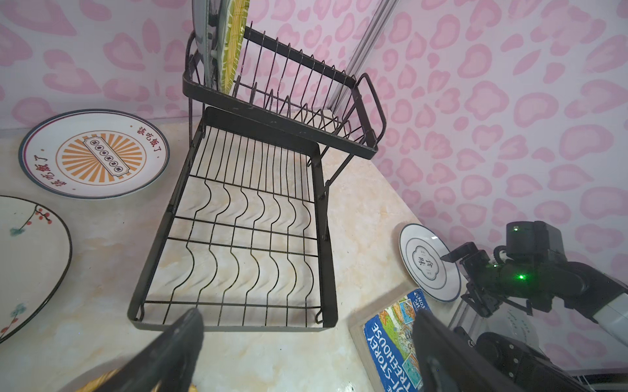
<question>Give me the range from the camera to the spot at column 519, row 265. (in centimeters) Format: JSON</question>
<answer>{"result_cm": 39.1}</answer>
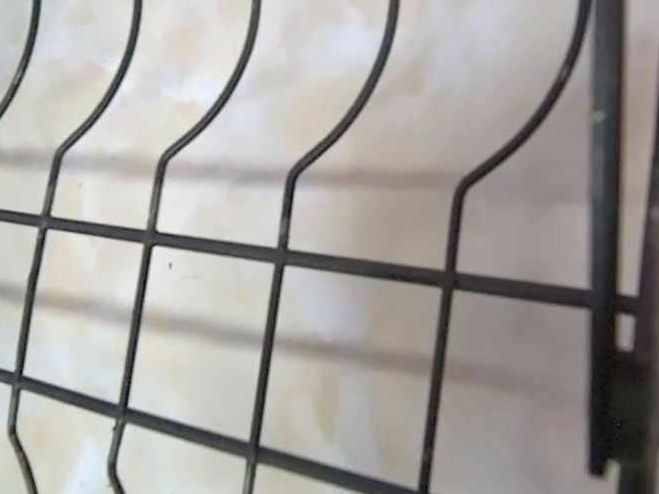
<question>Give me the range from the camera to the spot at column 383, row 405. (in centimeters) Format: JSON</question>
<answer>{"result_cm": 14.7}</answer>
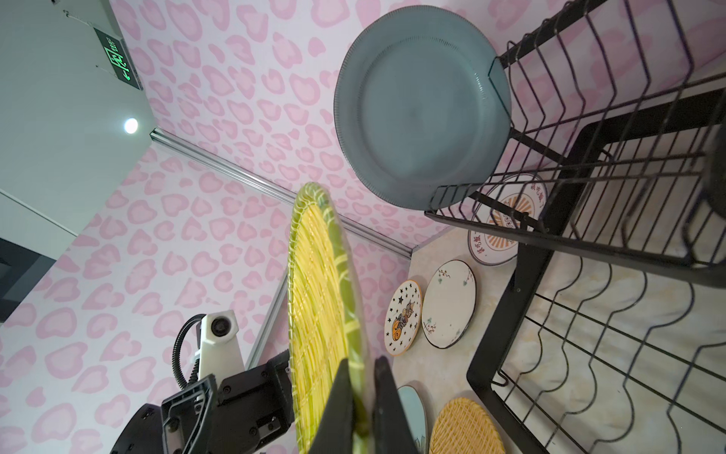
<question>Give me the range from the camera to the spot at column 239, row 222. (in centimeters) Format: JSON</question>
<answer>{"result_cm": 83.8}</answer>
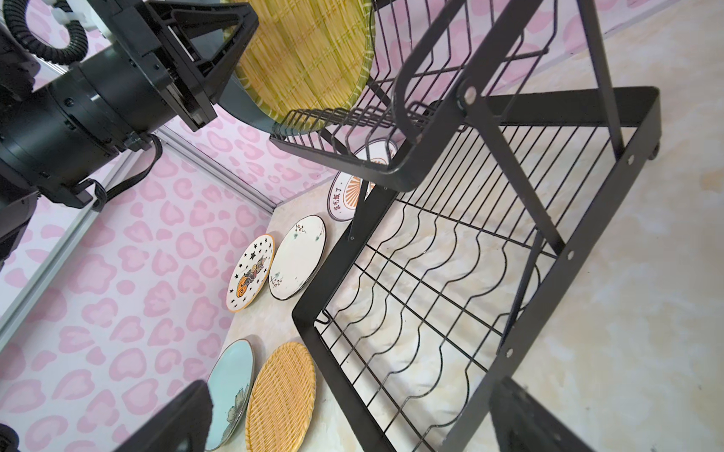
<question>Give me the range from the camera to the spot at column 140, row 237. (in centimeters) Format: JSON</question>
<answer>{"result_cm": 70.9}</answer>
